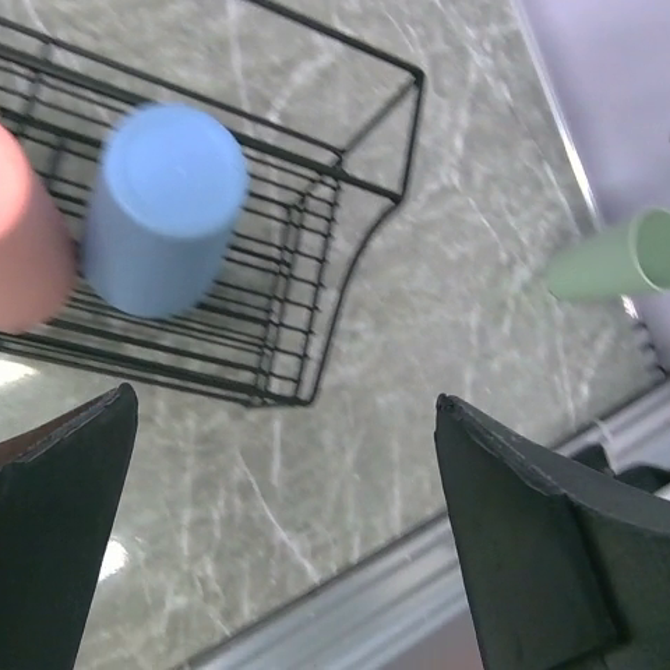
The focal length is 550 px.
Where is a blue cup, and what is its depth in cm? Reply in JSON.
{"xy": [173, 180], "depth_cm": 22.5}
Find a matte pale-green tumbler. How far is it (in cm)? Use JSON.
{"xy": [620, 265], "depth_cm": 54.3}
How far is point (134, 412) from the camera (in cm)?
15.3
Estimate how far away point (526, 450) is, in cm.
10.1
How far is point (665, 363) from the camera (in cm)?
72.0
